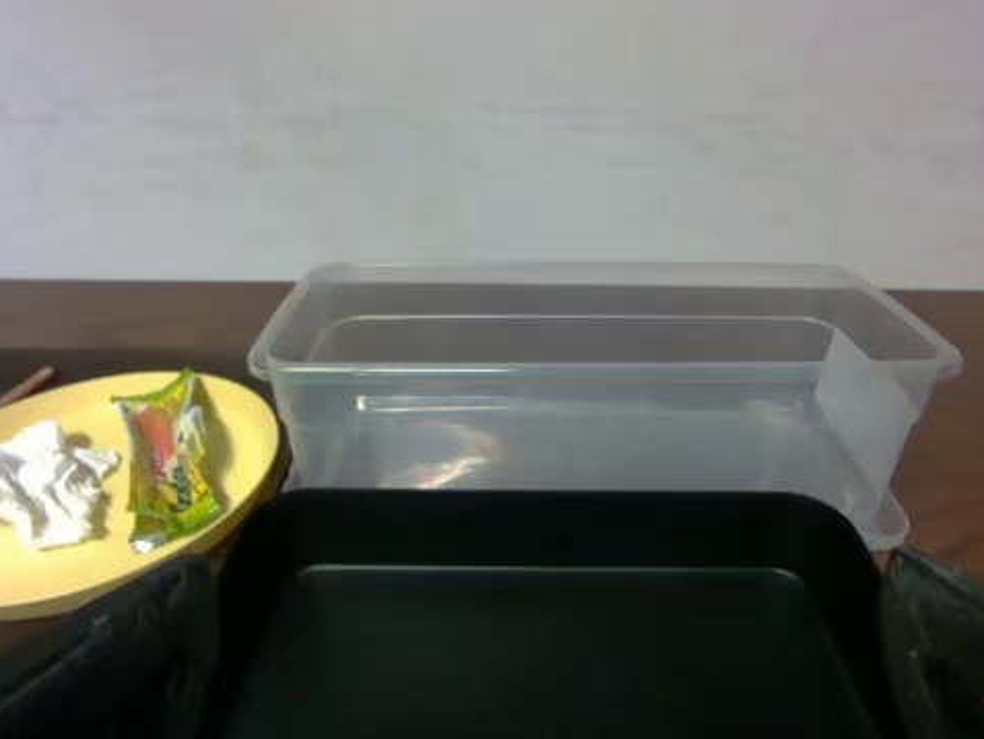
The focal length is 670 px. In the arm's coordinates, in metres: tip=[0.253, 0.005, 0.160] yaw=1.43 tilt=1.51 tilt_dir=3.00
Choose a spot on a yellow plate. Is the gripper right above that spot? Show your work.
Yellow plate: at (1, 583)
Where the gripper would land: below the picture
Offset right in the picture ≈ -0.243 m
Offset up in the picture ≈ 0.148 m
Picture right, in the arm's axes = (cos(yaw), sin(yaw)) = (cos(1.43), sin(1.43)) = (0.140, 0.990)
Picture up, in the arm's axes = (-sin(yaw), cos(yaw)) = (-0.990, 0.140)
Move = offset right × picture right + offset up × picture up = -0.243 × (0.140, 0.990) + 0.148 × (-0.990, 0.140) = (-0.181, -0.220) m
Target = tip + move = (0.253, 0.005) + (-0.181, -0.220) = (0.072, -0.215) m
Distance to move = √((-0.181)² + (-0.220)²) = 0.285 m
Lined up (within 0.02 m)? 0.285 ≥ 0.02, so no
